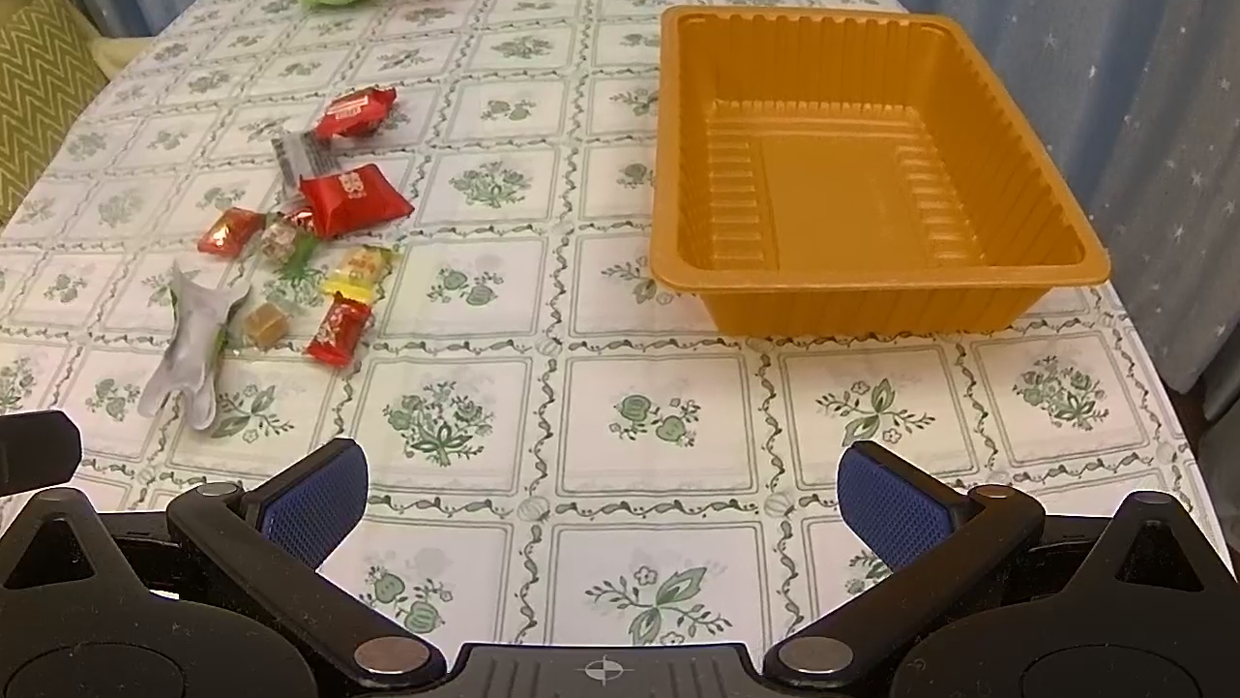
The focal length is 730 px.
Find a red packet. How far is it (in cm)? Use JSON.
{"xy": [354, 199], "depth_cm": 41.5}
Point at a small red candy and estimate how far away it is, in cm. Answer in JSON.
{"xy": [360, 111], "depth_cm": 47.8}
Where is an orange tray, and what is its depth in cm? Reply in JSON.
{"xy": [848, 177], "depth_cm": 43.6}
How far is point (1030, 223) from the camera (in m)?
0.333
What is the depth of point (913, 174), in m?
0.435
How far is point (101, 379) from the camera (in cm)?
35.3
